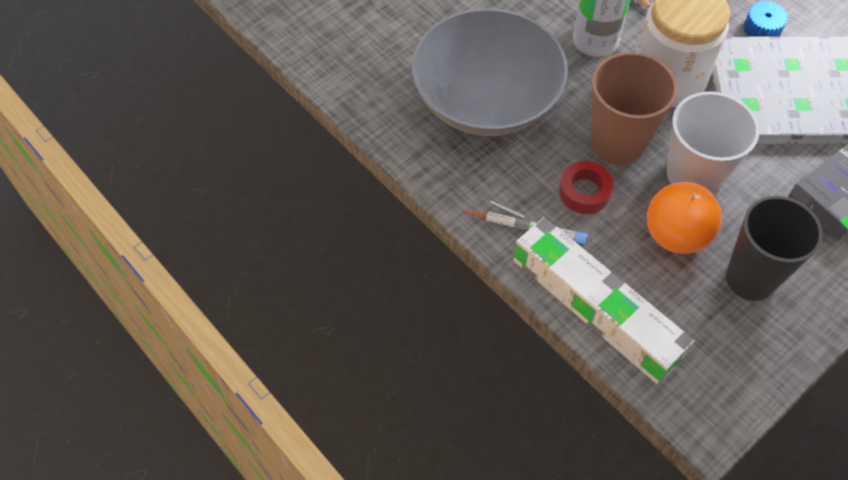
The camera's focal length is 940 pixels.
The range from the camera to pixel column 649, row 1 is 1124 mm.
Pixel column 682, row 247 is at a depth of 914 mm.
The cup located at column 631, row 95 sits 997 mm from the camera.
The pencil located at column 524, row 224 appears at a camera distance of 957 mm.
